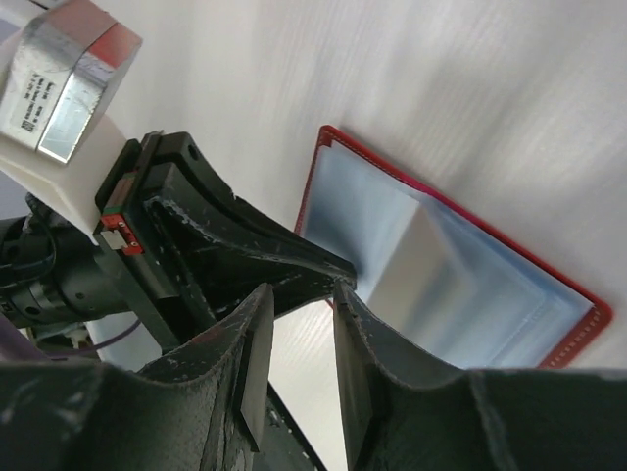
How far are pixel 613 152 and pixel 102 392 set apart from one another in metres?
0.16

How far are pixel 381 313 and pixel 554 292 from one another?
0.09 metres

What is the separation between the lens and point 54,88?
0.12 m

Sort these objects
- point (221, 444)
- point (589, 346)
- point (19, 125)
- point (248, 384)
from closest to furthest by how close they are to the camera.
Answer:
point (221, 444) → point (248, 384) → point (19, 125) → point (589, 346)

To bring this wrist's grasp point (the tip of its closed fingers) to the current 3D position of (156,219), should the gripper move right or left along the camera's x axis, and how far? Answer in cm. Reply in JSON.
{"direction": "left", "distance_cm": 5.9}

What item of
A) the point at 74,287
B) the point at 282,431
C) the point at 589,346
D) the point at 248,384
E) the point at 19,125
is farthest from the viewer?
the point at 282,431

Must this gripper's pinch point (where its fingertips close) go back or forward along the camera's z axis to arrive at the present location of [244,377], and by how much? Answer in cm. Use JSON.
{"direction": "back", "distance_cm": 7.0}

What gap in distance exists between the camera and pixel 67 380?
0.108 feet

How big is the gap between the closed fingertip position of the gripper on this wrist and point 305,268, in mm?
52

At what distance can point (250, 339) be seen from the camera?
92mm

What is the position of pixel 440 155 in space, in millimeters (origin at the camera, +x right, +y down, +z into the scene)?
(58, -38, 175)

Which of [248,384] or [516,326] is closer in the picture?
[248,384]

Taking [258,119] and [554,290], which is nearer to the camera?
[554,290]

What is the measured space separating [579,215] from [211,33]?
0.28m

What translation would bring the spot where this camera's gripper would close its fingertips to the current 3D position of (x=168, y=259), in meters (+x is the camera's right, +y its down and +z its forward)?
(-0.058, -0.011, 0.015)

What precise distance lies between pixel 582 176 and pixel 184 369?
14.5cm

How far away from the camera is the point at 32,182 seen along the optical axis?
13.1cm

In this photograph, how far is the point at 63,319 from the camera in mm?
184

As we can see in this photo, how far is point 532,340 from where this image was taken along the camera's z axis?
0.523 feet

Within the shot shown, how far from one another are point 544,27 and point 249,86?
0.19m

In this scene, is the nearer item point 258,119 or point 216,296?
point 216,296

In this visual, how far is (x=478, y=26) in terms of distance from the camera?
5.97 inches

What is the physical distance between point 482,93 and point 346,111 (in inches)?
2.98

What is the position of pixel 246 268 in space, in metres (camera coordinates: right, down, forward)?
(-0.034, 0.015, 0.194)

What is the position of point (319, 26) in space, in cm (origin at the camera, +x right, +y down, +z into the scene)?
(0.4, -11.8, 21.2)

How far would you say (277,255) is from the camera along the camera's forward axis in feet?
0.62

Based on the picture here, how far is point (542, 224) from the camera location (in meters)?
0.15
